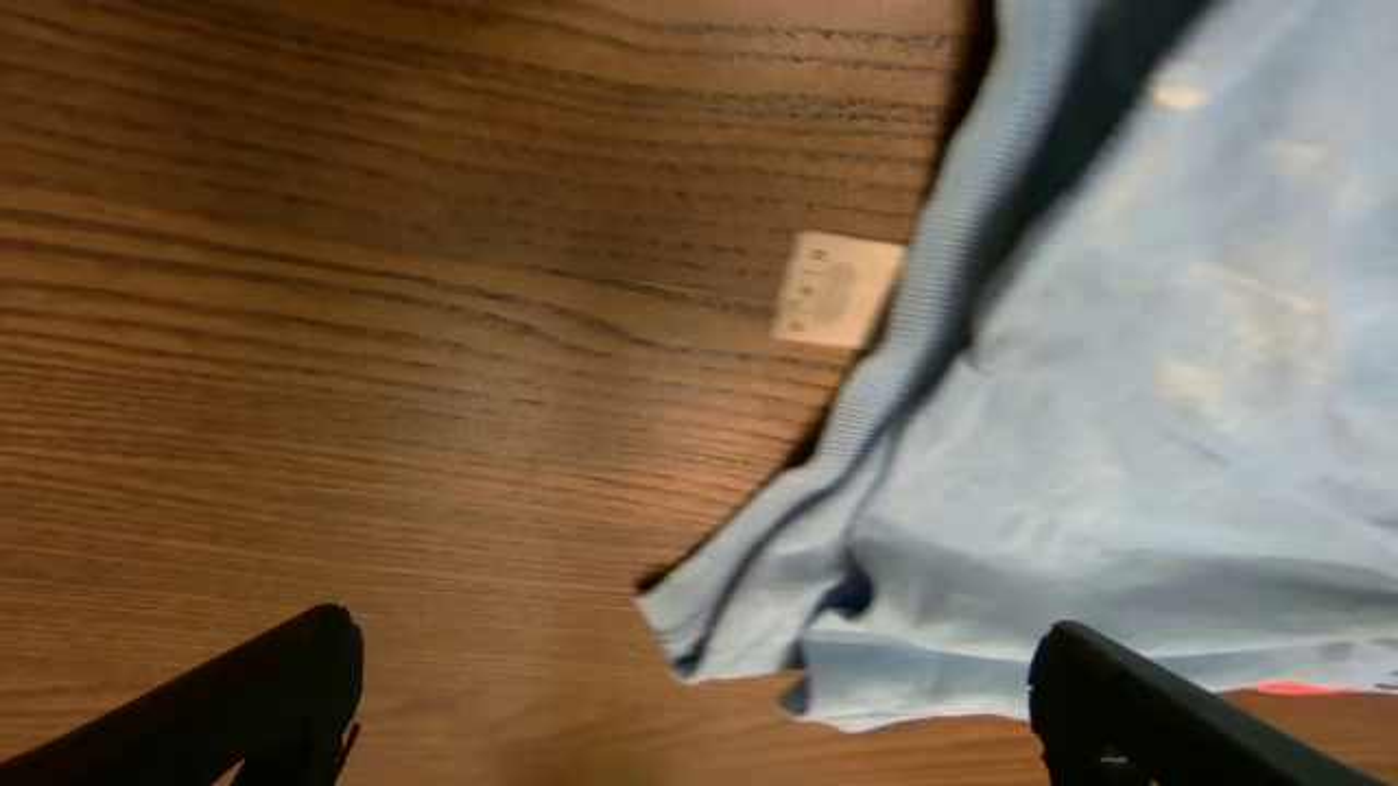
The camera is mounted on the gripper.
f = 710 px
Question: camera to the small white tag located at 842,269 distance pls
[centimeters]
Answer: 15.5cm

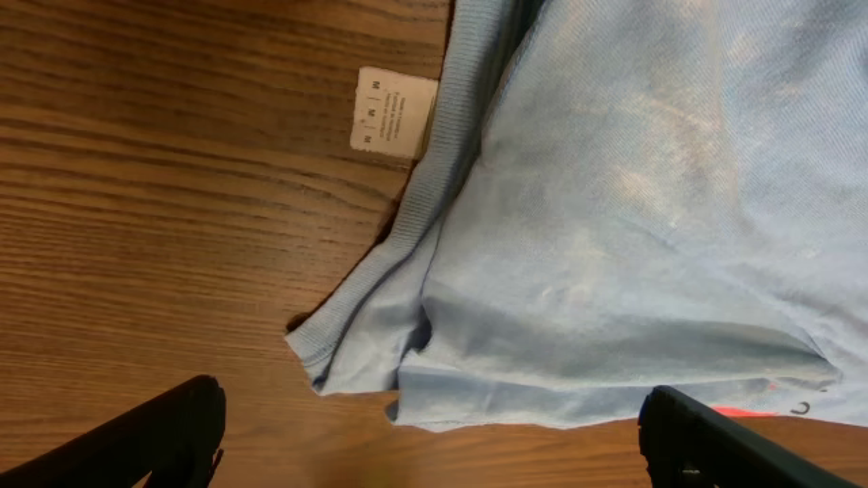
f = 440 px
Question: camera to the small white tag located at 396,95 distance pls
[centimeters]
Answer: 13.7cm

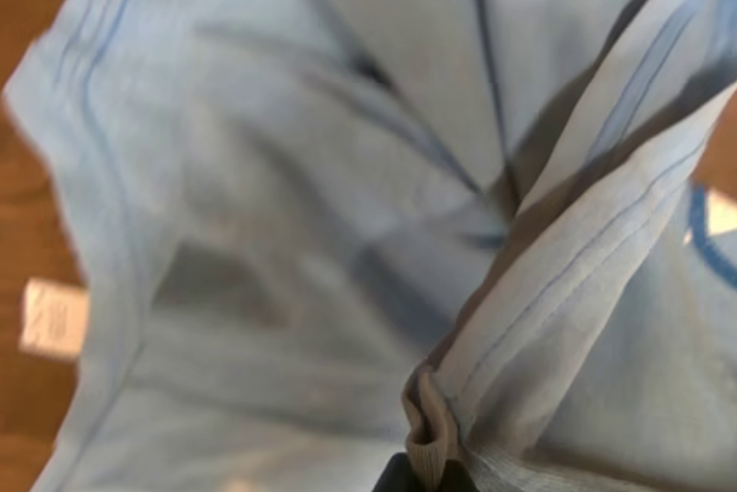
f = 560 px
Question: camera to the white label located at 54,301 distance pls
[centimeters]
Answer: 20.6cm

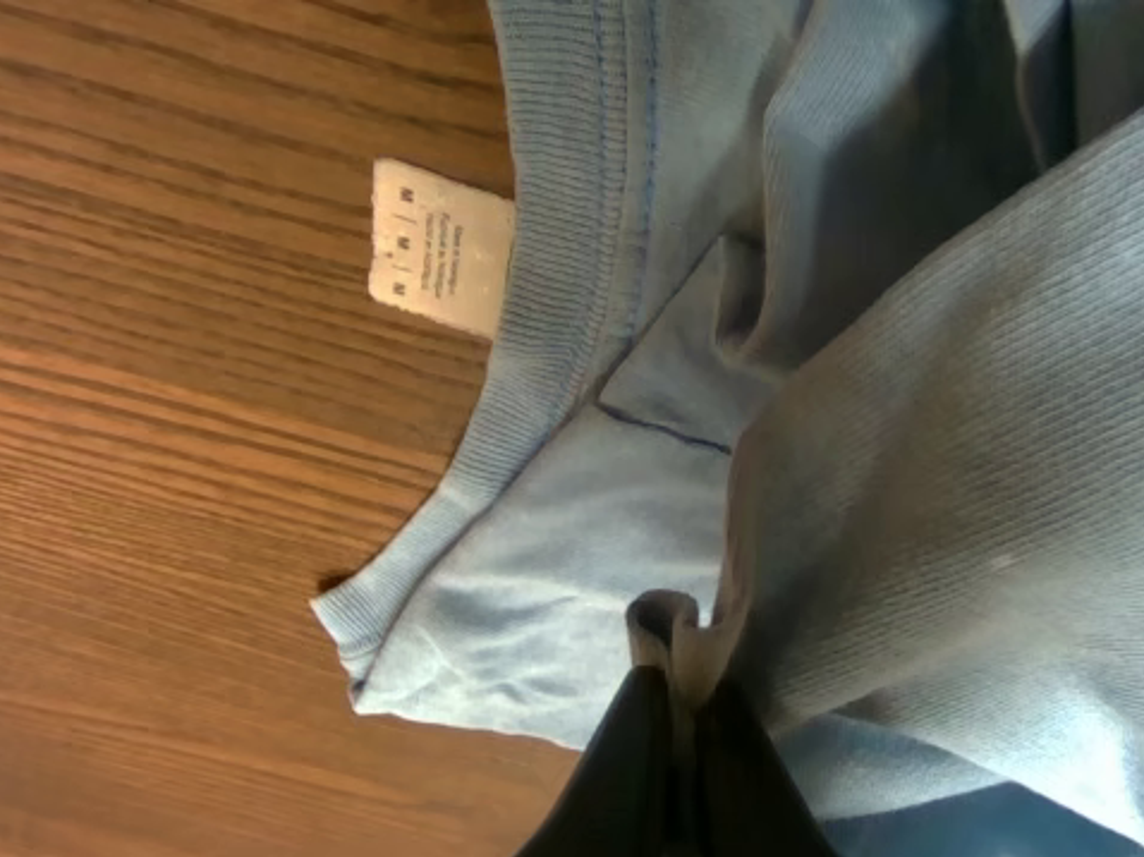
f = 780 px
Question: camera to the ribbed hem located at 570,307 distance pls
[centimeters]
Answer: 13.0cm

